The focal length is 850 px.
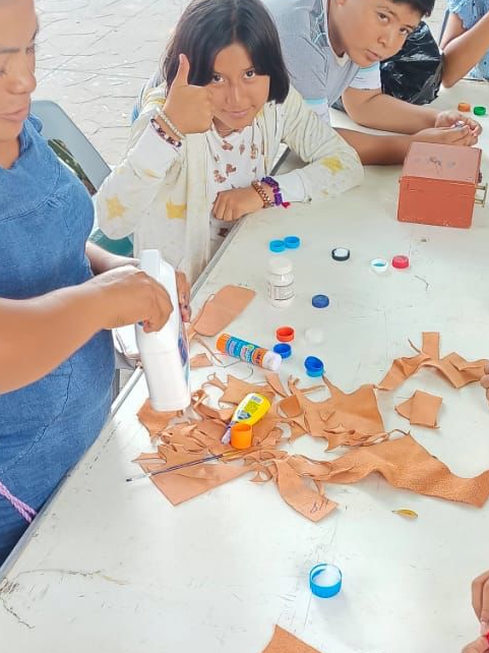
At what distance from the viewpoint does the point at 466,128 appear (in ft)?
7.57

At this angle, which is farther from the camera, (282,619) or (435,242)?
(435,242)

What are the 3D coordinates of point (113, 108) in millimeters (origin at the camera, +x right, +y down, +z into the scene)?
(-669, -1116, 4718)

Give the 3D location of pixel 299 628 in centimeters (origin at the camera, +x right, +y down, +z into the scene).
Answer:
(7, 37, 100)

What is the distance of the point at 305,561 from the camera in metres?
1.11

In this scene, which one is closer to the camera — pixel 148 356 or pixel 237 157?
pixel 148 356

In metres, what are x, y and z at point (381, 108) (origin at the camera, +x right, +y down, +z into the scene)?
(0.38, -0.59, 2.40)

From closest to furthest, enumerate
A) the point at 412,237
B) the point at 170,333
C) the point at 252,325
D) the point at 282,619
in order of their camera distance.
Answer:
the point at 282,619
the point at 170,333
the point at 252,325
the point at 412,237

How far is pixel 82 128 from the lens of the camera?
14.8ft

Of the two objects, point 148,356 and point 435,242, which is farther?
point 435,242

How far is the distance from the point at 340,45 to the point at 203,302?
3.27 ft

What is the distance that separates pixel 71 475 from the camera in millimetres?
1276

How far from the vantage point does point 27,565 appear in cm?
113

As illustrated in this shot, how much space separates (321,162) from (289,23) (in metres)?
0.39

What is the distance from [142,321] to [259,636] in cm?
45

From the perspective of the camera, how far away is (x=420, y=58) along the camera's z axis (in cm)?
263

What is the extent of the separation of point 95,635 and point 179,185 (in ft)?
3.84

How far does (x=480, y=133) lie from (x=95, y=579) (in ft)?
5.92

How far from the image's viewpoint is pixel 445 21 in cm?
300

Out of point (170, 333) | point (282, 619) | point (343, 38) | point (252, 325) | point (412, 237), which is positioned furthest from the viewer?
point (343, 38)

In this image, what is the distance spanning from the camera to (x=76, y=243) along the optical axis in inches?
50.3

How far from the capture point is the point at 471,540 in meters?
1.13

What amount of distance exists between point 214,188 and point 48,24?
4.40 m
